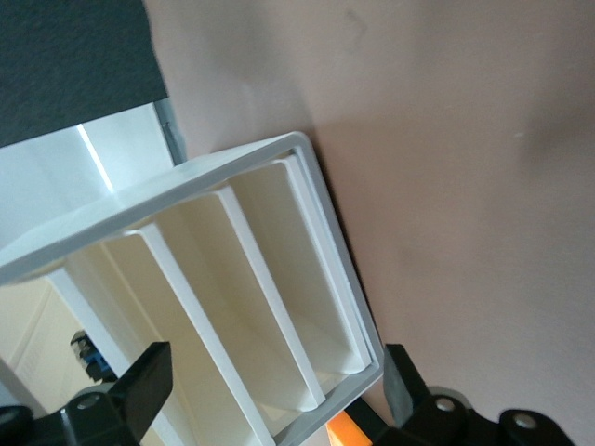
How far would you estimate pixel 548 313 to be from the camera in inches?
7.99

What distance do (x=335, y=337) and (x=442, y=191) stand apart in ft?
0.828

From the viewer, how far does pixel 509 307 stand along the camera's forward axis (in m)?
0.224

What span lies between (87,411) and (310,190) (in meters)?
0.260

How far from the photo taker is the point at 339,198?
33.6 cm

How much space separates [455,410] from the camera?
0.334 ft

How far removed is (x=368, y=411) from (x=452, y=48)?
18.96 inches

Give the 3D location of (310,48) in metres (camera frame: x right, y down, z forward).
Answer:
(0.008, -0.138, 0.277)

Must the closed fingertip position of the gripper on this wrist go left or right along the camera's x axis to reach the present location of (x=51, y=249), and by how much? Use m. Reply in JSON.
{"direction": "left", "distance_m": 0.158}

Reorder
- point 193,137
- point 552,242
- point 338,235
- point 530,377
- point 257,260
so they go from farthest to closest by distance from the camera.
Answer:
point 193,137 → point 338,235 → point 257,260 → point 530,377 → point 552,242

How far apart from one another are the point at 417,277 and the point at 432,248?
0.038 meters

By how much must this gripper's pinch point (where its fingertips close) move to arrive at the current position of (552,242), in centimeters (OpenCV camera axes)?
(14.0, -5.4, 1.9)

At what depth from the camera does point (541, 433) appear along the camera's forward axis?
91 mm

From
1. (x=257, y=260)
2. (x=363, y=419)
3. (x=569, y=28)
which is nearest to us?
(x=569, y=28)

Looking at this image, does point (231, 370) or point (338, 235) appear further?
point (338, 235)

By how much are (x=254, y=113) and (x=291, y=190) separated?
0.394 feet

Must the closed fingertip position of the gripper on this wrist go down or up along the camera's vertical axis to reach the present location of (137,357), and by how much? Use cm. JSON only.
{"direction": "down", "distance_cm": 4.6}

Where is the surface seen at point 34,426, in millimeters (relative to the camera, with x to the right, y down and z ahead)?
(-74, 56, 100)

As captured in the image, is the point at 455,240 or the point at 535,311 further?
the point at 455,240

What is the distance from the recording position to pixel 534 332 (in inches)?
8.55

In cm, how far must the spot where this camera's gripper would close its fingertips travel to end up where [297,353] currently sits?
19.4

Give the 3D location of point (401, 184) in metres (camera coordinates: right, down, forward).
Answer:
(0.072, -0.031, 0.259)

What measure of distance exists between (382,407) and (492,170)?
0.386 meters

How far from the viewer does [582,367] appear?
201 millimetres

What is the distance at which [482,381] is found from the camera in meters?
0.277

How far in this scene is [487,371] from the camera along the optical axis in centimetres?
26.8

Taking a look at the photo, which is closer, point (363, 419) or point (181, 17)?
point (181, 17)
